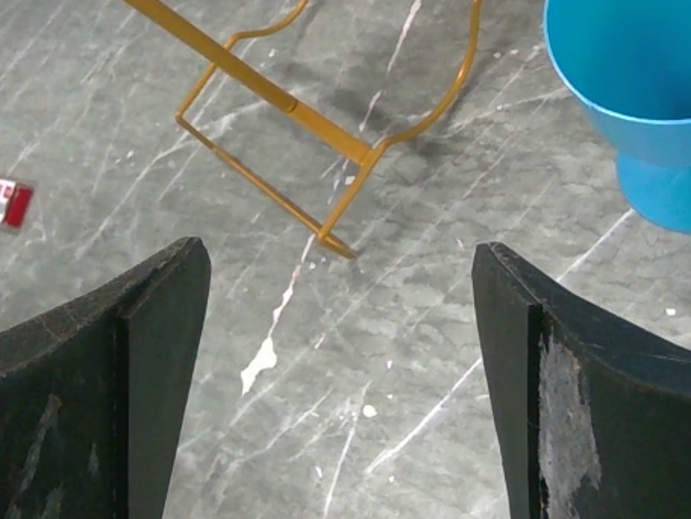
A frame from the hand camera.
tool tip to the blue cup at (687, 12), distance please
Answer in a sentence.

From the fingertips, the distance to the blue cup at (687, 12) comes to 18.9 centimetres.

